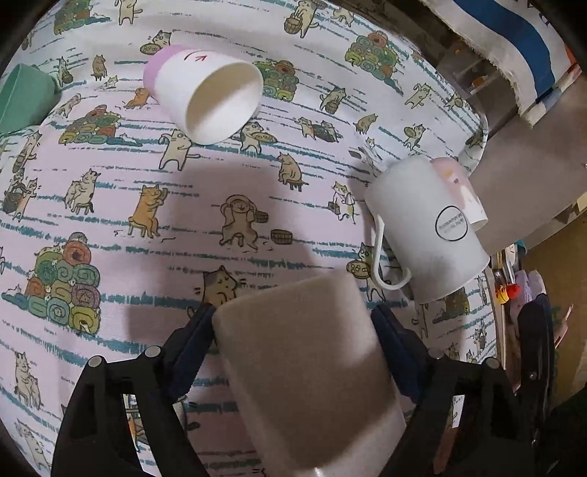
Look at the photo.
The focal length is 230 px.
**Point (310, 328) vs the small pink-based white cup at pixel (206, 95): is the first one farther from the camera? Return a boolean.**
False

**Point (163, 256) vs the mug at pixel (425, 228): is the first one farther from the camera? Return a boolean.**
False

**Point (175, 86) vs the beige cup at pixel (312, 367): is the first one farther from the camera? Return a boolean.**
True

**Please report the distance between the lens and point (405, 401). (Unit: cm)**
13.9 centimeters.

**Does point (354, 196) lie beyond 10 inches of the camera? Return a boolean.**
False

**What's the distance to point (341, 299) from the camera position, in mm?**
Estimated at 89 millimeters.

